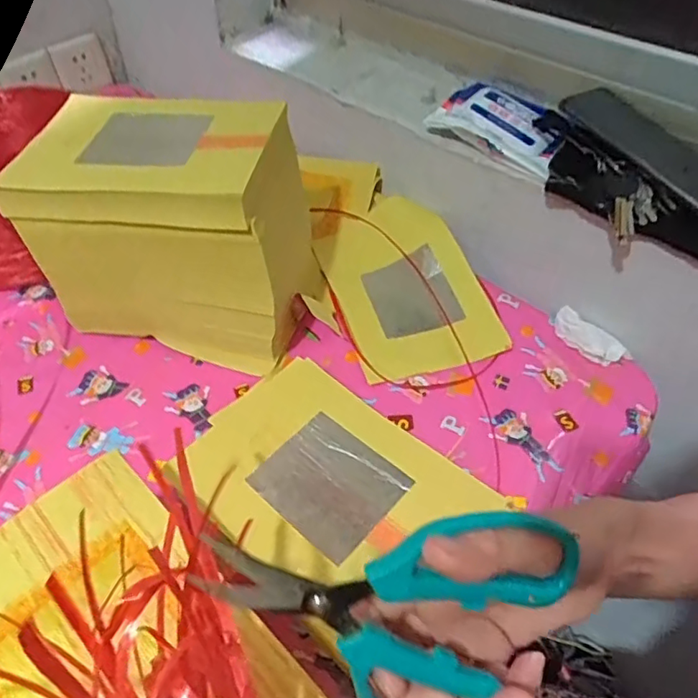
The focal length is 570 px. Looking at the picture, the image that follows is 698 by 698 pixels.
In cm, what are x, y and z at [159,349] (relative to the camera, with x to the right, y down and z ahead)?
(-20.1, 0.0, 60.6)

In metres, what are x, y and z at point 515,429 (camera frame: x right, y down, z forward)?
(0.153, 0.075, 0.532)

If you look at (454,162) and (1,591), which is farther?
(454,162)

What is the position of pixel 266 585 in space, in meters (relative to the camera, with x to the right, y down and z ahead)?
(-0.032, 0.091, 0.222)

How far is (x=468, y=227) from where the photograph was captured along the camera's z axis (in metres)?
0.646

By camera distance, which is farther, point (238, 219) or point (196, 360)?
point (196, 360)

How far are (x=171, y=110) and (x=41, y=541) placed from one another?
1.340ft

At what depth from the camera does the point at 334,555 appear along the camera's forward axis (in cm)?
42.5

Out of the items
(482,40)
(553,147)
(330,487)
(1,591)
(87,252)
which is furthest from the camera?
(482,40)

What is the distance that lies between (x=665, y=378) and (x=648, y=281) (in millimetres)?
103

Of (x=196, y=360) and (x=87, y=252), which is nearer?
(x=87, y=252)

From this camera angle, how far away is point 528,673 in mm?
256

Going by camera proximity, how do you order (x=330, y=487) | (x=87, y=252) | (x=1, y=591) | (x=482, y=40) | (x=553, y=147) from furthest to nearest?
(x=482, y=40)
(x=553, y=147)
(x=87, y=252)
(x=330, y=487)
(x=1, y=591)

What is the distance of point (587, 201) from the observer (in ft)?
1.730

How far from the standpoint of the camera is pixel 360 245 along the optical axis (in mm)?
718

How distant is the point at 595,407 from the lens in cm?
55.3

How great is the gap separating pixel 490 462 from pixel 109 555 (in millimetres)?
319

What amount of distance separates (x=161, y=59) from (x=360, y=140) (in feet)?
1.481

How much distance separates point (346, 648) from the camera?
23.1cm

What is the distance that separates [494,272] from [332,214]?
21.3cm

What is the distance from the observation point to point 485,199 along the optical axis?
1.986 ft

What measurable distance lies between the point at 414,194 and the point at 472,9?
212 millimetres

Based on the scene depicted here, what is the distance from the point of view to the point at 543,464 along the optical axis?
0.512 metres
